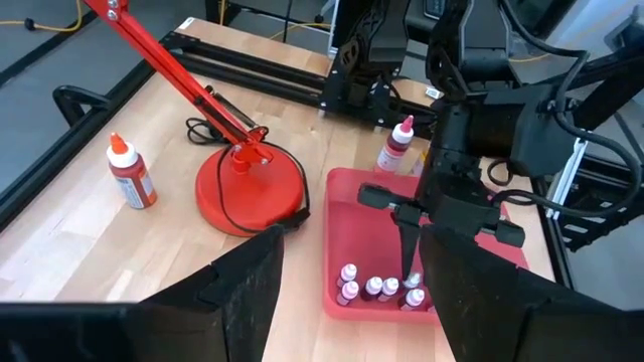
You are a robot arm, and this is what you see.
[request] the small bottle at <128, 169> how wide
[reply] approximately 35 mm
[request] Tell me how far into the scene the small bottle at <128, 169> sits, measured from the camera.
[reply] approximately 363 mm
